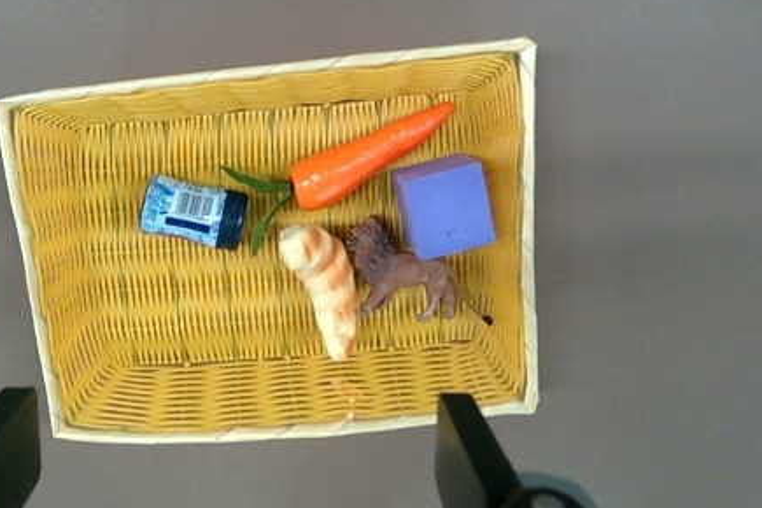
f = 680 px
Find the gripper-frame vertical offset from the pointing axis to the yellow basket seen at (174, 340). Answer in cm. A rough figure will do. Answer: Down: 14 centimeters
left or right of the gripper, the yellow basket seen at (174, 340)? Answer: Left
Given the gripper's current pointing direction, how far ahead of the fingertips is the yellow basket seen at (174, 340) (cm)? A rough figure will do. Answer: ~40 centimeters
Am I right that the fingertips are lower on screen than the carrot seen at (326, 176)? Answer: Yes
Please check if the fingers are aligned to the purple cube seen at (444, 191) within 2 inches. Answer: No
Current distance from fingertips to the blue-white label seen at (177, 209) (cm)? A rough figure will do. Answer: ~36 centimeters
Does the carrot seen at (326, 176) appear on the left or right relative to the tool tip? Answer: Right
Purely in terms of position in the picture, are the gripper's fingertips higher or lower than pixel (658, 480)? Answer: Higher
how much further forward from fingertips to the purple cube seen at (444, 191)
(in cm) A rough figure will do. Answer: ~33 centimeters
